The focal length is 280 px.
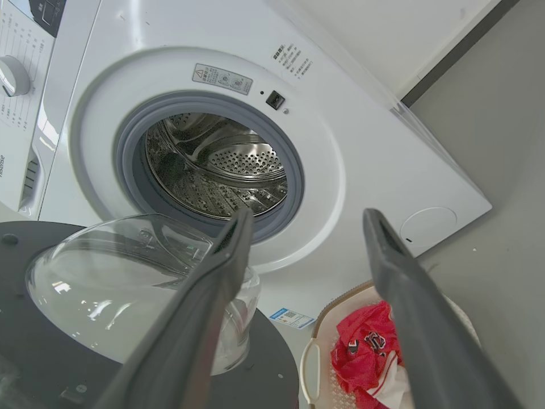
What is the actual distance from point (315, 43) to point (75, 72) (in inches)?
13.27

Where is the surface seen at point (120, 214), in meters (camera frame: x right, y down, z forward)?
(-0.311, 0.020, 0.608)

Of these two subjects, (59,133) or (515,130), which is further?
(515,130)

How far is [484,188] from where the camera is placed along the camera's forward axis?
1.885ft

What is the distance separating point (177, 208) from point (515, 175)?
28.53 inches

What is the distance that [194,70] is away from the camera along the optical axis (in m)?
0.410

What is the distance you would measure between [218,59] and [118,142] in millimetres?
234

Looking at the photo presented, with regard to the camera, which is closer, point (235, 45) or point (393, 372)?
point (235, 45)

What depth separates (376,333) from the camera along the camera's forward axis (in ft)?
1.713

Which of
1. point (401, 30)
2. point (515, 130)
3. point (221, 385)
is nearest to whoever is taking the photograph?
point (221, 385)

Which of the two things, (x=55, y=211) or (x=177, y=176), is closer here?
(x=55, y=211)

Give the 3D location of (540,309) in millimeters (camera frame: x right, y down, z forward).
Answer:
(424, 167, 395)

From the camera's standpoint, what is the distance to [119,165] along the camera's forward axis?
1.766ft

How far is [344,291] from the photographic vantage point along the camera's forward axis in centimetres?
70.1

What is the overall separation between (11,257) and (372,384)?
0.574m

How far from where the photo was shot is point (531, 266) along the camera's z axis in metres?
0.433

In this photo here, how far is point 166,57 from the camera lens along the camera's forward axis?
1.307ft

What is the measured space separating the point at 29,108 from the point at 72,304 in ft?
1.126

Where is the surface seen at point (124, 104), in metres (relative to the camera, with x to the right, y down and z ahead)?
(-0.225, -0.153, 0.451)

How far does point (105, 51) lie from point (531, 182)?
751 millimetres

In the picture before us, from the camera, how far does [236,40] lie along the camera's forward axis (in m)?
0.362

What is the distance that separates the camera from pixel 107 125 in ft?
1.562

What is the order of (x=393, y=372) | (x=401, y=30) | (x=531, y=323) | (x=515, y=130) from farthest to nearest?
(x=401, y=30)
(x=515, y=130)
(x=393, y=372)
(x=531, y=323)
